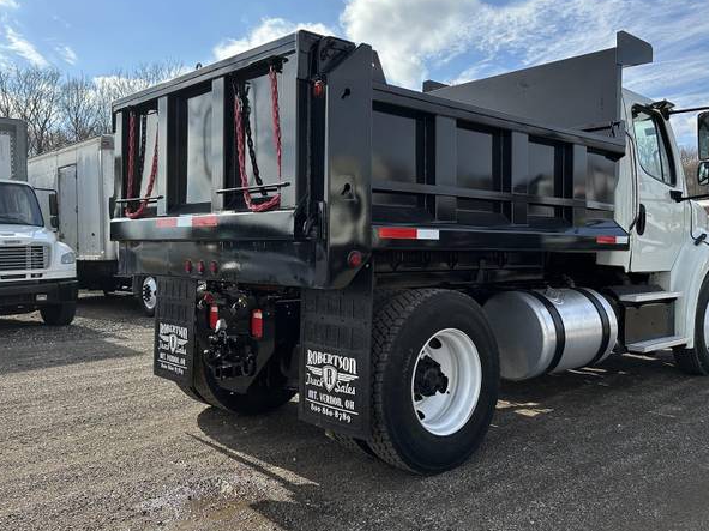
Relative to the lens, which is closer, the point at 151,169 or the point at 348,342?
the point at 348,342

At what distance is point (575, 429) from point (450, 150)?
8.24 feet

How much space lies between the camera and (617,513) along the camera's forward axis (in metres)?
3.52

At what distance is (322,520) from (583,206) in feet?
11.5

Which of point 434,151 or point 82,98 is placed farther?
point 82,98

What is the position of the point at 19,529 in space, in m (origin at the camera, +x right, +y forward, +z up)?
(-1.76, 3.49, -1.39)

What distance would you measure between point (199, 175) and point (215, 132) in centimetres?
43

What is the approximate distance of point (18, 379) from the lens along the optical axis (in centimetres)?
705

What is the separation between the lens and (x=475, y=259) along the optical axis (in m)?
4.74

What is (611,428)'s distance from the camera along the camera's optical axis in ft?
16.6

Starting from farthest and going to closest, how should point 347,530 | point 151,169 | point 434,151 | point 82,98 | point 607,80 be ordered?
point 82,98
point 607,80
point 151,169
point 434,151
point 347,530

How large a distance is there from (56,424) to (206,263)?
2.13 metres

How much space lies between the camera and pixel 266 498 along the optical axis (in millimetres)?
3809

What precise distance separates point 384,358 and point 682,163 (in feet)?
17.0

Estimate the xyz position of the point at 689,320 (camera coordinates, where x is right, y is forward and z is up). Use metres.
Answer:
(3.63, 6.67, -0.60)

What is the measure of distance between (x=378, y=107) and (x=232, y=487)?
8.20 feet

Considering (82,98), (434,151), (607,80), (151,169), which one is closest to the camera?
(434,151)

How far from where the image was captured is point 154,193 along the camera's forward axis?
16.4 ft

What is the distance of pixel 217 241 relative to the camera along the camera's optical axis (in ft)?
14.2

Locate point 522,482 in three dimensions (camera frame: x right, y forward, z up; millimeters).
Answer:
(1059, 3966, -1365)

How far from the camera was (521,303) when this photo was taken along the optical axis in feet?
17.0

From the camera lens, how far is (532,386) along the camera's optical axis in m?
6.47

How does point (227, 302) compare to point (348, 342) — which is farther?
point (227, 302)
